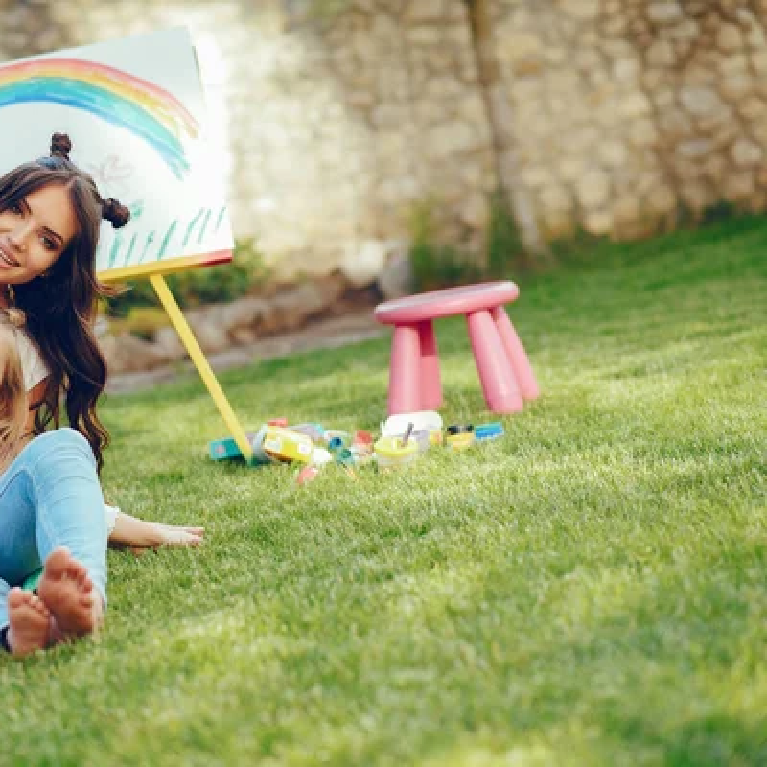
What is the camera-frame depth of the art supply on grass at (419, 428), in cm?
356.1
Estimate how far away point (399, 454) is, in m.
3.270
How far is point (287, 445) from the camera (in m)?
3.486
